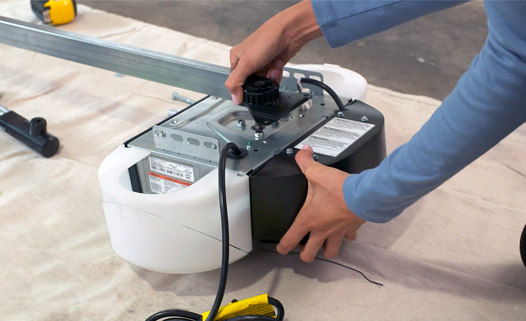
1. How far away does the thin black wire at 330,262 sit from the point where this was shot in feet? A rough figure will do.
4 ft
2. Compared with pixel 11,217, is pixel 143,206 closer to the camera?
yes
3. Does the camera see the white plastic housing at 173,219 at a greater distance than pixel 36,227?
no
